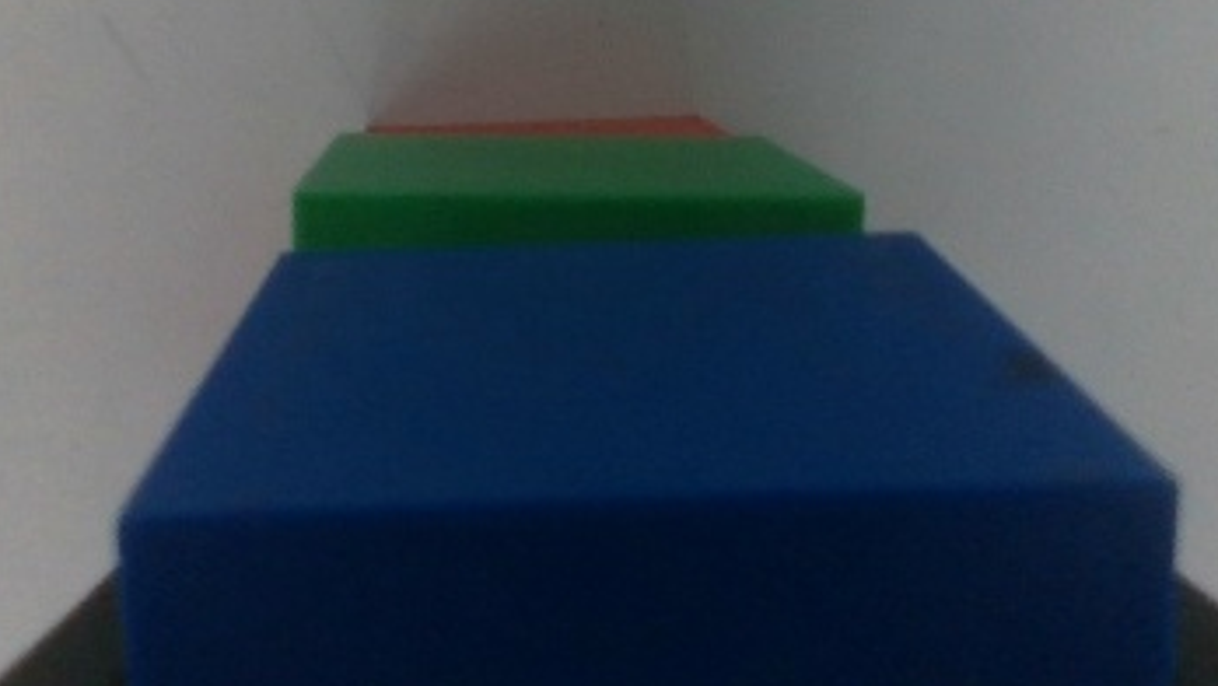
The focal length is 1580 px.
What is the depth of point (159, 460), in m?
0.096
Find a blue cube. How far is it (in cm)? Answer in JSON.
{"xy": [635, 526], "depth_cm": 8.7}
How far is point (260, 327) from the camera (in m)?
0.125
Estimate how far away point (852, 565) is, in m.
0.089
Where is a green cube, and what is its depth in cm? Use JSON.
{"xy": [404, 190], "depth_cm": 17.5}
